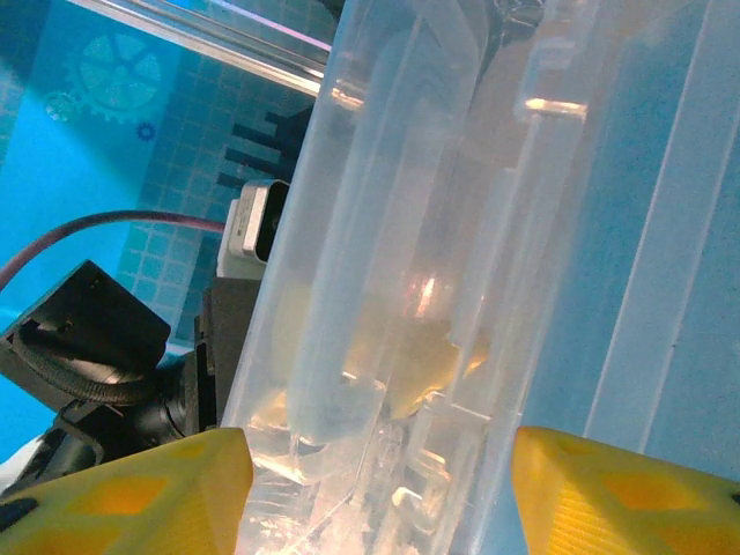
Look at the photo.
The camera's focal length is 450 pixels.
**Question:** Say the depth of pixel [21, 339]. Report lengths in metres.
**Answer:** 0.217

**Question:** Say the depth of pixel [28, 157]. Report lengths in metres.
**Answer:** 0.676

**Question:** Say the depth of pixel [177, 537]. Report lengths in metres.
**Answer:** 0.063

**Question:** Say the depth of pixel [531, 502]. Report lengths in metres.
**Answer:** 0.083

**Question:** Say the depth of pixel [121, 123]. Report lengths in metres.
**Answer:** 0.706

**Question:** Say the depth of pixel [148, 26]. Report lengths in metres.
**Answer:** 0.684

